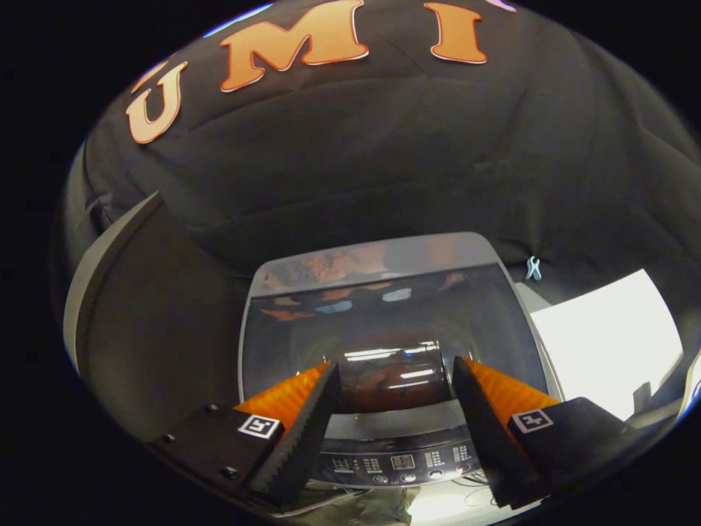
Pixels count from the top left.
**Question:** Distance from camera: which is greater, the small light-blue clip @ (533, 268) or the point at (231, 233)?
**Answer:** the small light-blue clip @ (533, 268)

**Question:** How far off is the point at (539, 278) from whoever took this picture, in centimeters? Round it. Say it as you would aloud.
**Answer:** ninety-four centimetres

**Question:** Which is closest to the camera between the point at (241, 341) and the point at (254, 413)?
**Answer:** the point at (254, 413)

**Question:** How much distance separates the camera from the point at (273, 114), in centimeters? Round it. Say it as you would aloud.
**Answer:** forty-eight centimetres

